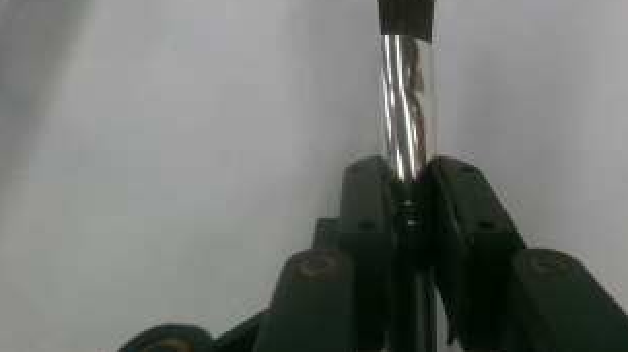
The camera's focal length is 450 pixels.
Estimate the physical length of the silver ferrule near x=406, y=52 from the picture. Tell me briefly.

The longest side of the silver ferrule near x=406, y=52 is approximately 29 millimetres.

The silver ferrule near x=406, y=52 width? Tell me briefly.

The real-world width of the silver ferrule near x=406, y=52 is close to 11 millimetres.

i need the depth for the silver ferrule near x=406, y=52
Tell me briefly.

Looking through the camera, the silver ferrule near x=406, y=52 is about 87 millimetres away.

